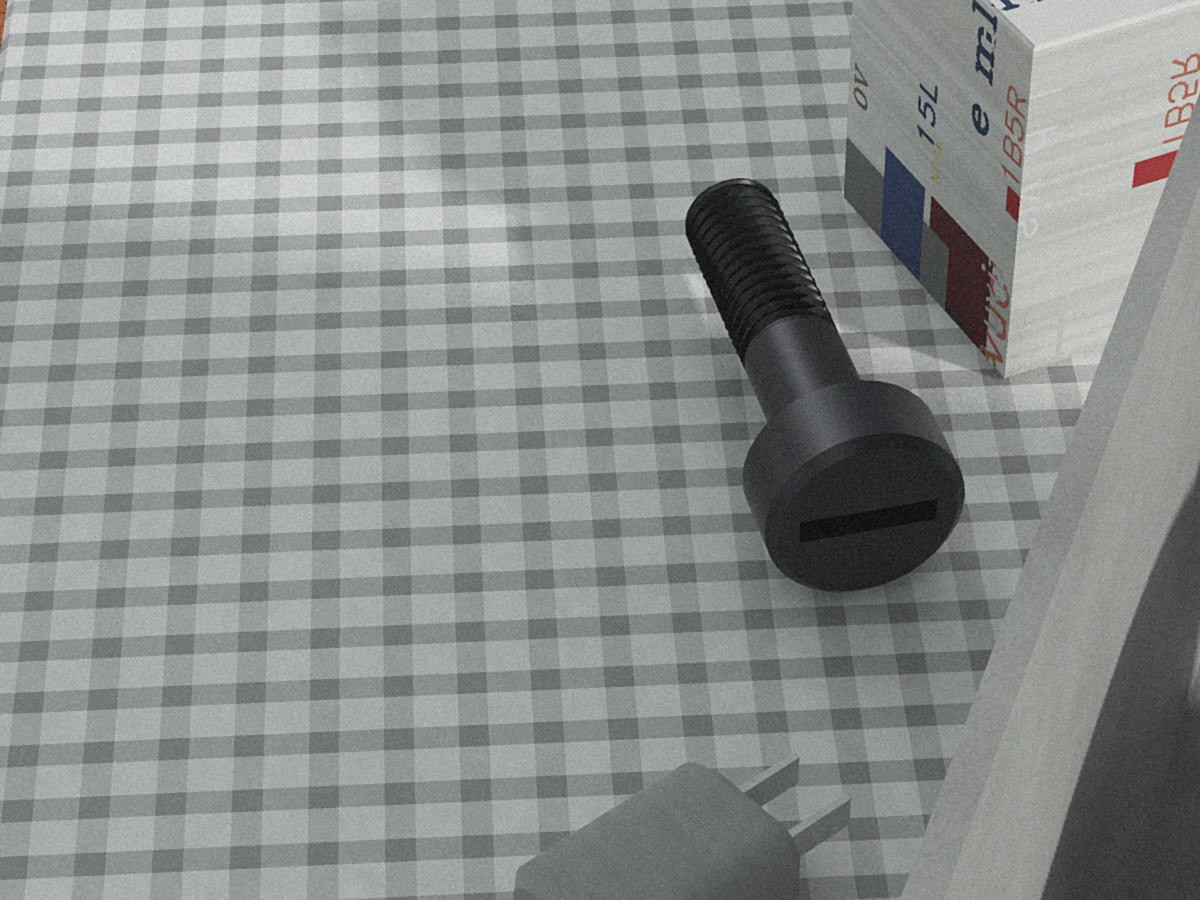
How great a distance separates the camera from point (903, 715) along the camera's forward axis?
612mm

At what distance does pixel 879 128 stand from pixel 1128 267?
6.0 centimetres

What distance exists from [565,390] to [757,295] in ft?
0.152

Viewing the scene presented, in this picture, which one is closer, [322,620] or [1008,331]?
[322,620]

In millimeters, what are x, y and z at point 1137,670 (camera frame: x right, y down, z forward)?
(79, 32, 506)

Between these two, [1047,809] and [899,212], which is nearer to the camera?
[1047,809]

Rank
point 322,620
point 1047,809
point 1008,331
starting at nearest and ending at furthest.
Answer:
point 1047,809 < point 322,620 < point 1008,331

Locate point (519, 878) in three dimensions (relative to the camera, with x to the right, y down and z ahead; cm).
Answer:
(-1.3, 6.9, 55.8)

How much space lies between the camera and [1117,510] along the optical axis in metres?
0.434

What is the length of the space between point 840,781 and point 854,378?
0.083m

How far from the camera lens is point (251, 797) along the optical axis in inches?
23.57

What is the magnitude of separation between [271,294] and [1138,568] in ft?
0.901

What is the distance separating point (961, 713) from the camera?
2.010ft

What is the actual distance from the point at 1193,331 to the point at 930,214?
215 millimetres

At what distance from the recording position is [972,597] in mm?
635

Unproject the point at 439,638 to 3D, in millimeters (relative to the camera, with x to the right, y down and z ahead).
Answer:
(-29, 34, 628)

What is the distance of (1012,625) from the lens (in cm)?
38.5

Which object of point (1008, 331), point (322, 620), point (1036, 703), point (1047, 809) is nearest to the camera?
point (1036, 703)

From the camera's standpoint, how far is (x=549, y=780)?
23.67 inches

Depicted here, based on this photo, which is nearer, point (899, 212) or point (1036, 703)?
point (1036, 703)

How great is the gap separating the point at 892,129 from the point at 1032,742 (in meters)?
0.312

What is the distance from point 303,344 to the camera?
0.693m

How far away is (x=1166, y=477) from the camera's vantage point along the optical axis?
0.486 meters
